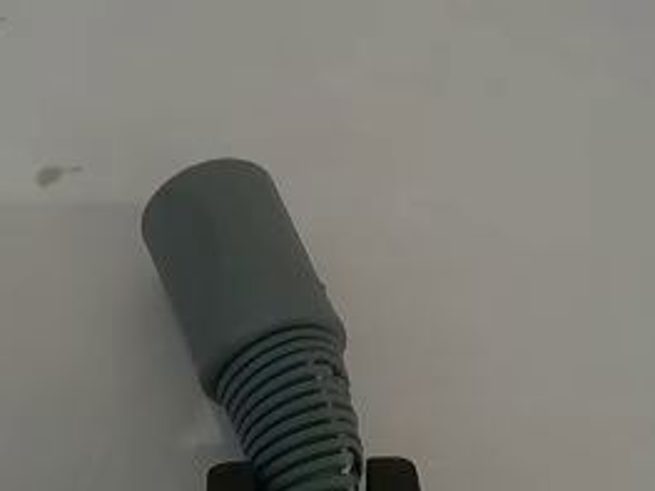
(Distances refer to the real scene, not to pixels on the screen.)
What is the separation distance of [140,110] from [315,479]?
7.9 cm

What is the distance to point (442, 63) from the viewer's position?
205 mm

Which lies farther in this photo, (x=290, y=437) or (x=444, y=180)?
(x=444, y=180)

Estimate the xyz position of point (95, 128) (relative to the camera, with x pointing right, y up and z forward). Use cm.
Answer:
(-4.4, 2.2, 18.6)

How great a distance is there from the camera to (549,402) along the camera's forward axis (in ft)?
0.55

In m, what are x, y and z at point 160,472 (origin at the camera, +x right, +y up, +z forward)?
(-0.027, -0.036, 0.153)

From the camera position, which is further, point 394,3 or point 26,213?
point 394,3

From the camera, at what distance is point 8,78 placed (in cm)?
18.9

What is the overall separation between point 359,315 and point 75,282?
50 mm

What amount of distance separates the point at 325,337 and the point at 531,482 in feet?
0.14

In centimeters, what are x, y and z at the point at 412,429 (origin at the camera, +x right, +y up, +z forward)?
(1.4, -3.1, 16.3)

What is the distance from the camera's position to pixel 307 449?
0.16m

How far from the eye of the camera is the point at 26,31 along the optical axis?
0.20 meters

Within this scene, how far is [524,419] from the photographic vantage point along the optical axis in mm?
167

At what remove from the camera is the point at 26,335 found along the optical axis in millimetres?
163

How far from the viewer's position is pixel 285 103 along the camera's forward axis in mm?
194

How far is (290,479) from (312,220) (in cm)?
5.0

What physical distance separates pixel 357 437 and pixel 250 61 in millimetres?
81

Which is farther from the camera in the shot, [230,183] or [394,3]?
[394,3]

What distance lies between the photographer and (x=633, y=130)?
0.20m

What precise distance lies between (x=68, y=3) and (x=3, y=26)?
0.045 ft
